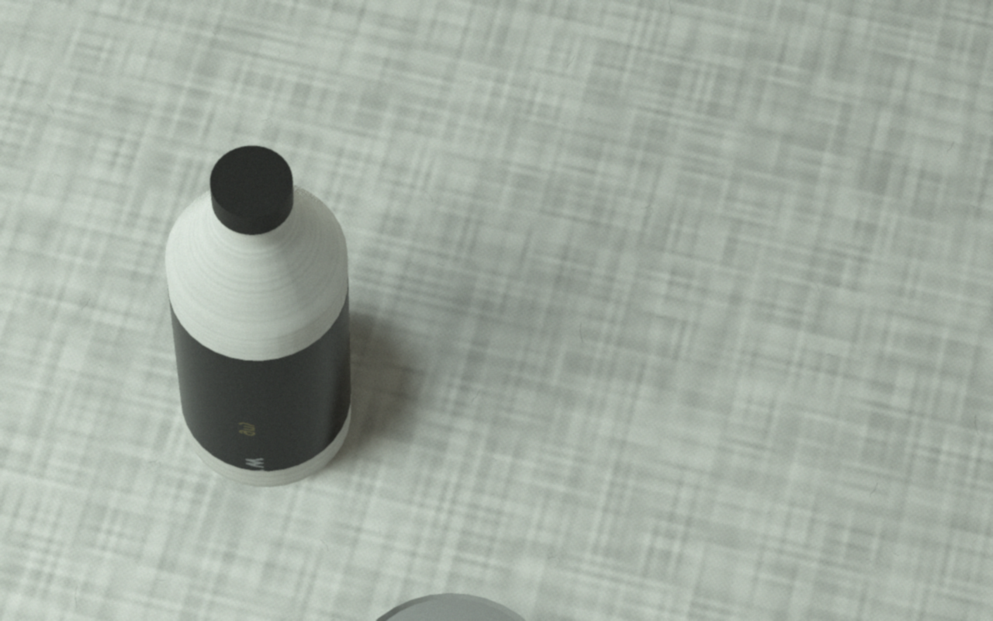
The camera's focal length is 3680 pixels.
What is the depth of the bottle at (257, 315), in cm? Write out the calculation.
Physical size ≈ 6.7 cm
Opposite edges: (171, 320), (348, 311)
Size in the image = √((348 - 171)² + (320 - 311)²) = 177 px
Depth = focal length × physical size / size in the image = 3680 × 6.7 / 177 = 139.3 cm
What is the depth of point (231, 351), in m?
1.371
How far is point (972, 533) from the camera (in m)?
1.472
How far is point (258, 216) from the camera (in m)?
1.319
